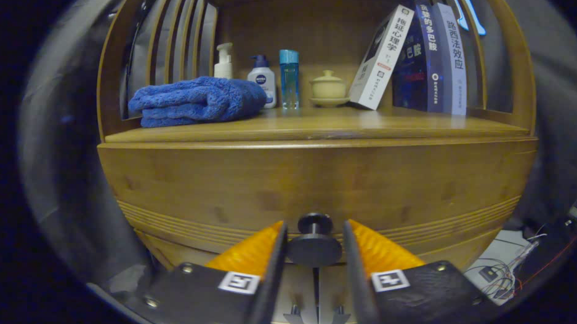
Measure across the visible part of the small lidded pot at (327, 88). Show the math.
Real span ~ 6.8 cm
Opposite edges: (312, 90), (347, 86)
Apparent span = sqrt((347 - 312)**2 + (90 - 86)**2) = 35 px
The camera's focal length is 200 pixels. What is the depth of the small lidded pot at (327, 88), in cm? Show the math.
Depth = focal length * real span / apparent span = 200 * 6.8 / 35 = 38.9 cm
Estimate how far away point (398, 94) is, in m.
0.43
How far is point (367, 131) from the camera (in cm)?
14.4
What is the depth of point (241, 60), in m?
0.45
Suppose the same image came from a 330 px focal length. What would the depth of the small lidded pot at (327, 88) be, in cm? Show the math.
Depth = focal length * real span / apparent span = 330 * 6.8 / 35 = 64.1 cm
